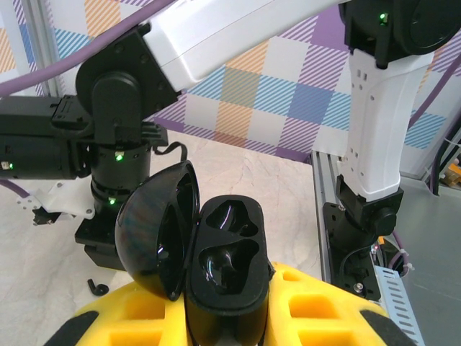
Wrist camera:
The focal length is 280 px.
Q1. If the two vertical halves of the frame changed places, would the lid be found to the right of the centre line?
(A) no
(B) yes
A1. (B) yes

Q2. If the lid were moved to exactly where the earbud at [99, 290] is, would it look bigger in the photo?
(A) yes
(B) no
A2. (B) no

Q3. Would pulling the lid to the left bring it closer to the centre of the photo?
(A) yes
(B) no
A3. (B) no

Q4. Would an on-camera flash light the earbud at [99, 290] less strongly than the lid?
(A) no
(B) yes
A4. (B) yes

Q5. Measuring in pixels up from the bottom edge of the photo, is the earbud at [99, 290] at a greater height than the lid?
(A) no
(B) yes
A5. (A) no

